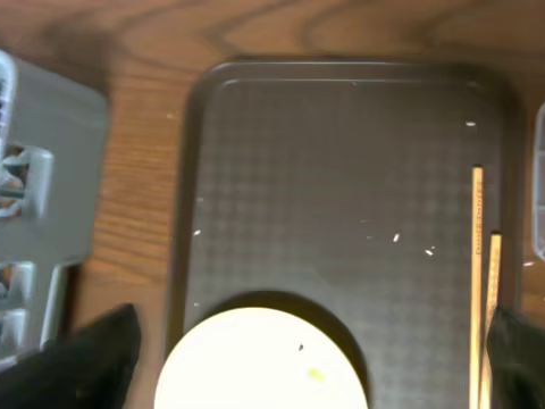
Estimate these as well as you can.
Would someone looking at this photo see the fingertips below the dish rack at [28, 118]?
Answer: Yes
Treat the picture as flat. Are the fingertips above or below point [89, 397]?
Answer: Above
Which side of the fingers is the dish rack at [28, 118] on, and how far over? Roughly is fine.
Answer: Left by 0.23 metres
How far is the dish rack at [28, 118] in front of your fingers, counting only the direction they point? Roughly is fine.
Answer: 0.23 metres
